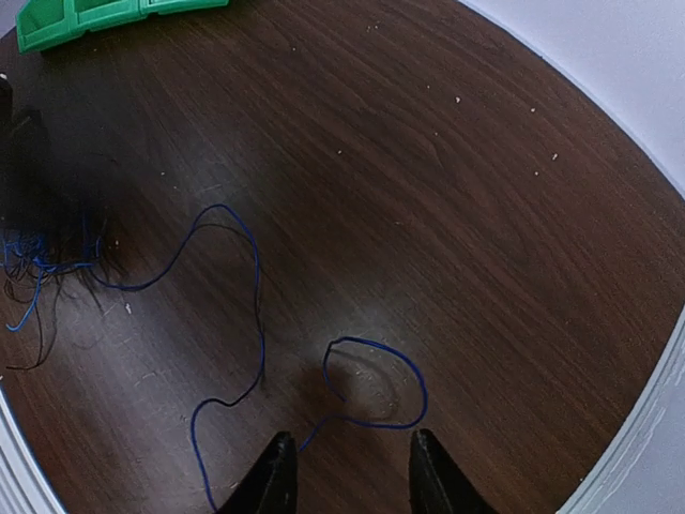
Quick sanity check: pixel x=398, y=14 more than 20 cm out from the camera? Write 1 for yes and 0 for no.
1
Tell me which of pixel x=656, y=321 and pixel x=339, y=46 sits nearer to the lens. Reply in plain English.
Between pixel x=656, y=321 and pixel x=339, y=46, the one closer to the camera is pixel x=656, y=321.
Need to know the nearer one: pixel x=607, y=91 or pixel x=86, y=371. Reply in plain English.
Of the two, pixel x=607, y=91 and pixel x=86, y=371, the one nearest the camera is pixel x=86, y=371.
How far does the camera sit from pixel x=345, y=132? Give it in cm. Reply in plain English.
The distance between the lens and pixel x=345, y=132 is 31.3 cm.
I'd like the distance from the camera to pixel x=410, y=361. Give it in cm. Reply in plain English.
Pixel x=410, y=361 has a depth from the camera of 25.3 cm.
